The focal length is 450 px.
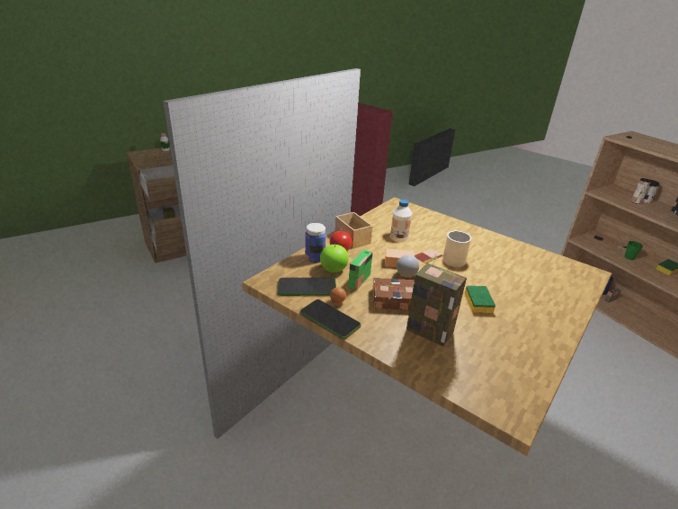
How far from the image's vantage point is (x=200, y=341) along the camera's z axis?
1.554 metres

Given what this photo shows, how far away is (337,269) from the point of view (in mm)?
1292

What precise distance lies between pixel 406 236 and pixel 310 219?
0.453 m

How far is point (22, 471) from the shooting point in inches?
65.86

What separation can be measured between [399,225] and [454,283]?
0.486 metres

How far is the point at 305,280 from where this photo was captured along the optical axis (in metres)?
1.269

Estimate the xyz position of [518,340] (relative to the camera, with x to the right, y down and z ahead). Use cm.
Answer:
(44.5, 21.3, 110.8)

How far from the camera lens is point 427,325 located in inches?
42.34

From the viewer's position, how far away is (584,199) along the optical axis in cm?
259.3

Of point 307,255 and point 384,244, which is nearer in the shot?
point 307,255

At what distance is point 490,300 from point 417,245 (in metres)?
0.354

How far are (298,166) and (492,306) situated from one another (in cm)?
83.0

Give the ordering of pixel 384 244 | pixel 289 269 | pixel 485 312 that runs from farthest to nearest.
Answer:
pixel 384 244 → pixel 289 269 → pixel 485 312

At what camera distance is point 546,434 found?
190.7cm

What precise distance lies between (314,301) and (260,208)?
19.16 inches

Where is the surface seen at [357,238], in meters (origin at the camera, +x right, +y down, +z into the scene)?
(0.059, -0.050, 1.432)

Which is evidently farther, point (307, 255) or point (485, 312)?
point (307, 255)

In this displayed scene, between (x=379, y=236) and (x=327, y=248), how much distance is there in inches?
11.33

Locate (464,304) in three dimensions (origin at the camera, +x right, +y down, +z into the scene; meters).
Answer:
(0.343, 0.136, 1.222)

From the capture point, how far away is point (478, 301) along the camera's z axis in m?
1.191

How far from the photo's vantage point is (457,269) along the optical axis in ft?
4.498

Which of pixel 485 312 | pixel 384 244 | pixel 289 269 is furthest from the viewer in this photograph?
pixel 384 244
